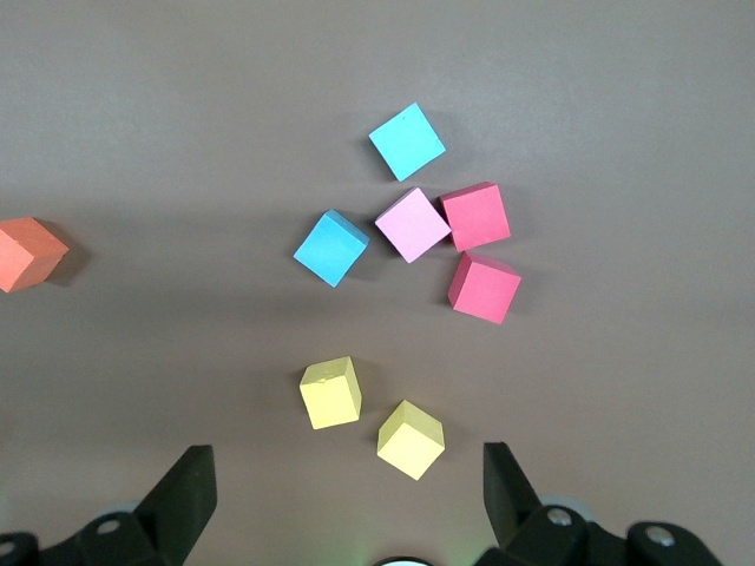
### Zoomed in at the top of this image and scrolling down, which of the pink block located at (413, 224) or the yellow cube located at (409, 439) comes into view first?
the pink block

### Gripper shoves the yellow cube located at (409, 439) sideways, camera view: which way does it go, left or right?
right

